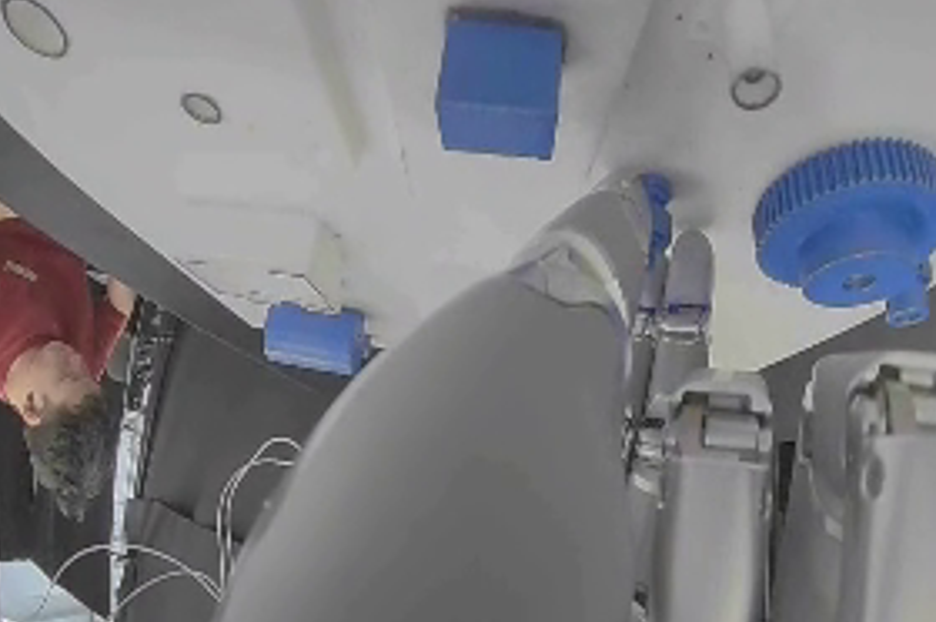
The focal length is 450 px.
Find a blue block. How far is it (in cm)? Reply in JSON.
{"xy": [499, 75], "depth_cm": 7.3}
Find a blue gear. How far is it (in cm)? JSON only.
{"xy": [850, 225], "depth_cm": 9.9}
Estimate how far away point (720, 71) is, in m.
0.088
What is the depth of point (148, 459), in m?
1.040
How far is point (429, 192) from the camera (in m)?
0.130
